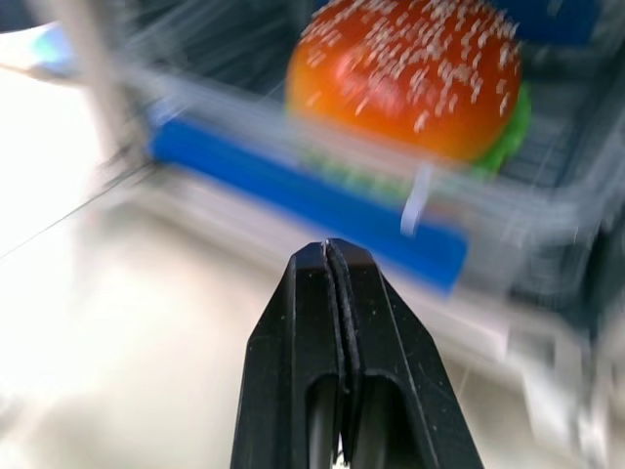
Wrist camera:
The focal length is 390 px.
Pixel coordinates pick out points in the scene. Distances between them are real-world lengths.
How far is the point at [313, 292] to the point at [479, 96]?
around 11.5 cm
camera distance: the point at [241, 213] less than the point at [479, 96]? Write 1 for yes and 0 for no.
0
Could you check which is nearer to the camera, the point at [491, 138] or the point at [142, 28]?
the point at [491, 138]
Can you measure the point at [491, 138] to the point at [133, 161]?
around 19.2 cm
